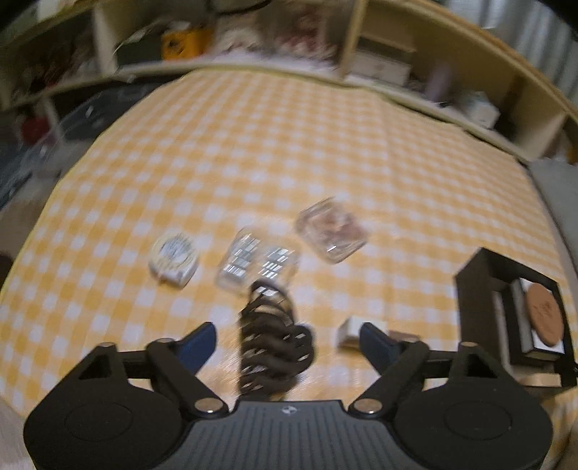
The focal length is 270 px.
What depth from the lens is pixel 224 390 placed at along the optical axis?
206 mm

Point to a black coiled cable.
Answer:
(274, 347)

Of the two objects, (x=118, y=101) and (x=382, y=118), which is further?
(x=118, y=101)

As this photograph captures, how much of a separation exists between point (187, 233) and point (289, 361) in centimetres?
18.2

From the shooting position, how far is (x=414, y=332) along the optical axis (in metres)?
0.267

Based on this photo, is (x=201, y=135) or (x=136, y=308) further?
(x=201, y=135)

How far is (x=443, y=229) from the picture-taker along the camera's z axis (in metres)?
0.361

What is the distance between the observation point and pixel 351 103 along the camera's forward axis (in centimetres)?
49.7

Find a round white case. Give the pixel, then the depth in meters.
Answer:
[173, 260], 0.249 meters

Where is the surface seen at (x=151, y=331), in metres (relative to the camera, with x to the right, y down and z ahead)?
(-0.126, 0.063, 0.222)

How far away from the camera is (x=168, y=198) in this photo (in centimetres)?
30.4

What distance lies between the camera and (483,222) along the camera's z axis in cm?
38.6

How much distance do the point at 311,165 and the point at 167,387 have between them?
1.193 ft

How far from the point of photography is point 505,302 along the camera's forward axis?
0.963ft

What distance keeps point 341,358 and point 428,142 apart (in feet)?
1.620

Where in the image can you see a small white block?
[352, 332]

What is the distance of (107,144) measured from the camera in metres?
0.333

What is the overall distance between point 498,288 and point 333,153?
329 mm

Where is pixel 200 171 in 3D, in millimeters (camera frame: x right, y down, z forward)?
(-118, -124, 335)

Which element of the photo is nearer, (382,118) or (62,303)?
(62,303)
